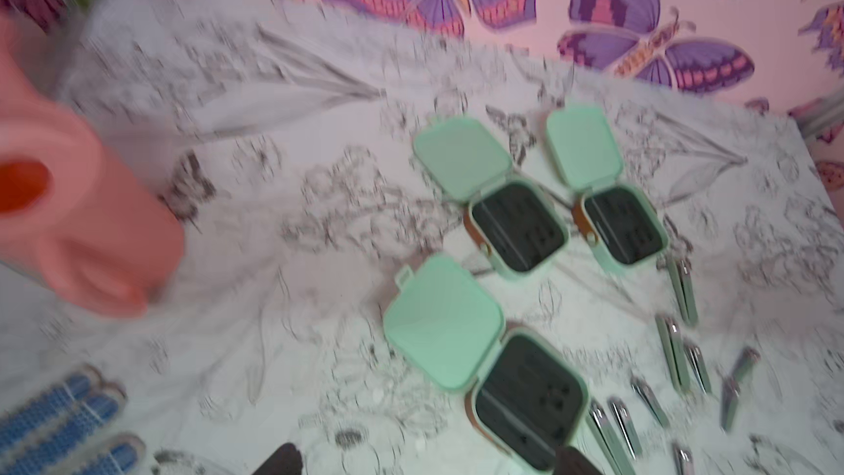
Estimate the camera's range to the blue dotted glove at (53, 446). [cm] Return JSON.
Answer:
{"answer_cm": 24.8}
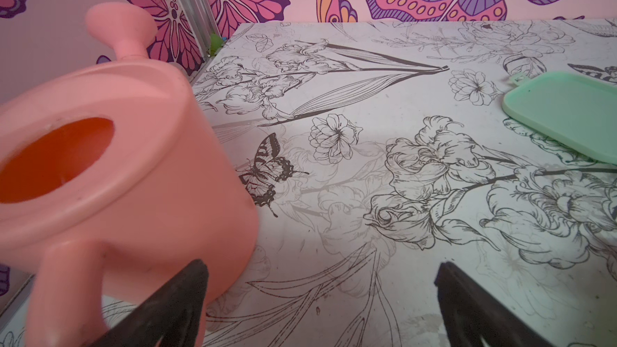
Estimate the camera's range to the case lid at (585, 118). [cm] Return JSON.
Answer:
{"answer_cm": 23.0}
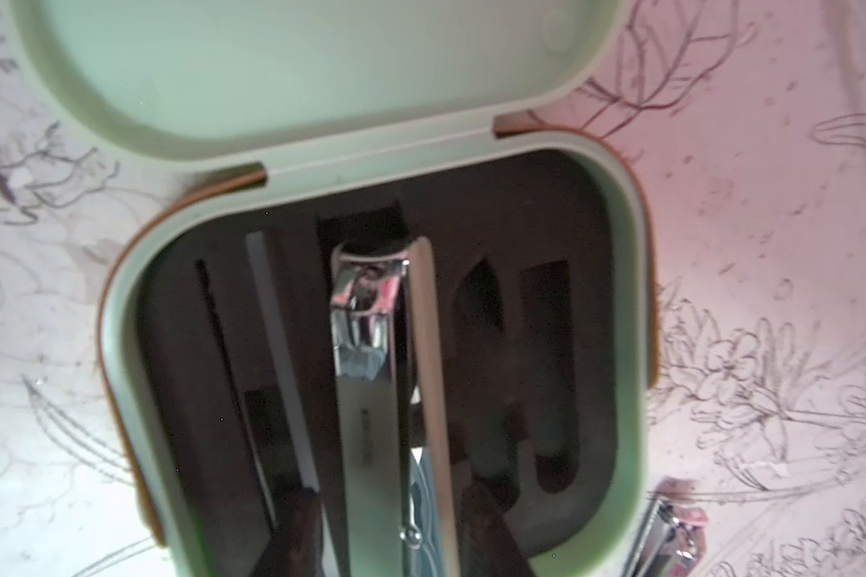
Estimate the camera's range to the green-shelled nail clipper at (369, 403). [cm] Return JSON.
Answer:
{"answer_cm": 9.4}
